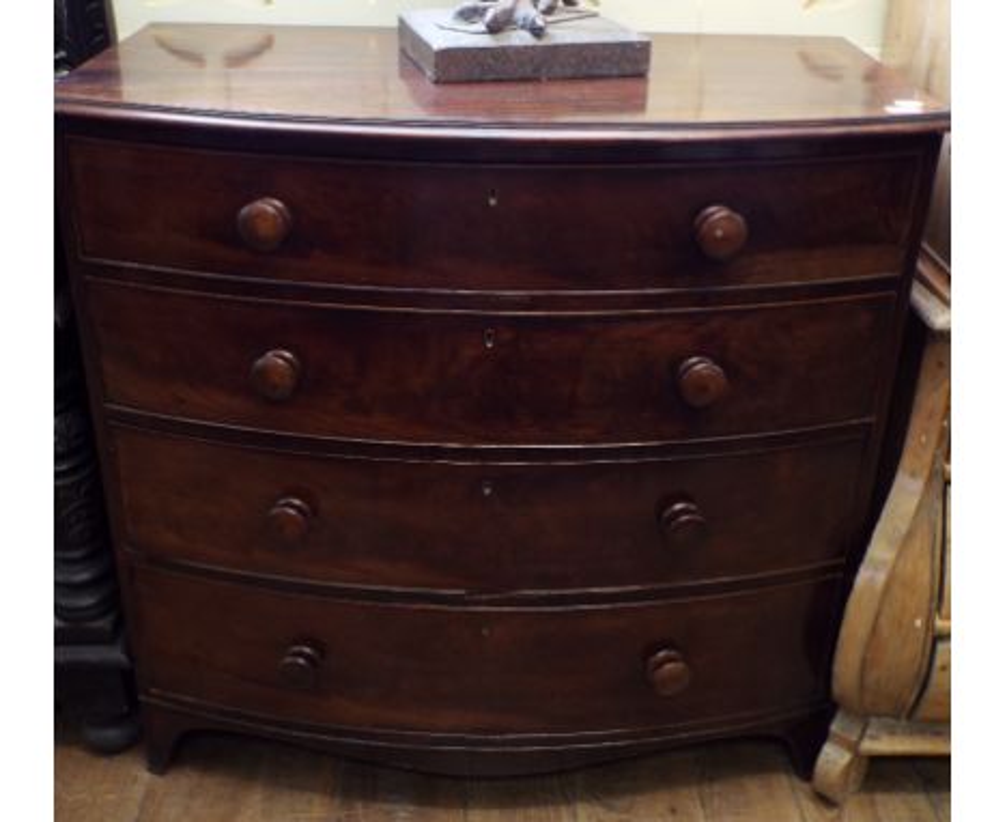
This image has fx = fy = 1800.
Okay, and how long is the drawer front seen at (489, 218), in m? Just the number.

0.96

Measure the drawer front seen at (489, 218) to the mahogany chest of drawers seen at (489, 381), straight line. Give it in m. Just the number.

0.21

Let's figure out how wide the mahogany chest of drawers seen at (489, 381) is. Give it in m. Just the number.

0.98

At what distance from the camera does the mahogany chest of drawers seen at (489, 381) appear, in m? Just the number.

2.15

